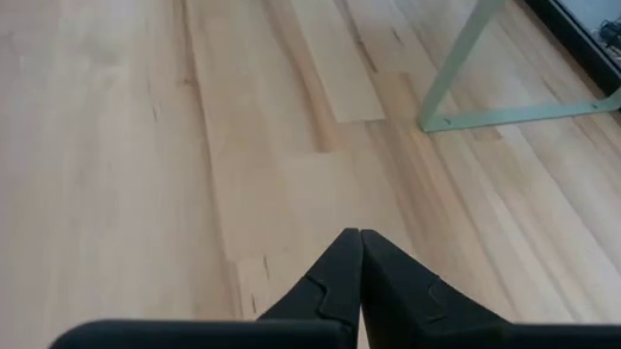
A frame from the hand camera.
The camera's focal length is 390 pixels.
Answer this for the image: the spot at pixel (422, 292) closer to the camera than the spot at pixel (107, 217)? Yes or no? yes
Figure out the depth difference between the spot at pixel (470, 105) and the closer spot at pixel (447, 266)
A rough figure will do. around 9 cm
Tell me the distance from the camera to the spot at pixel (129, 222). A rough figure will do. around 22 cm
Measure the spot at pixel (470, 105) to the spot at pixel (447, 266), straight line. A rough figure will do. around 16 cm
Depth to the spot at pixel (29, 108), please. A rough figure will do. around 25 cm
how about the spot at pixel (182, 2), is it farther than 79 cm from the camera
Yes or no? no
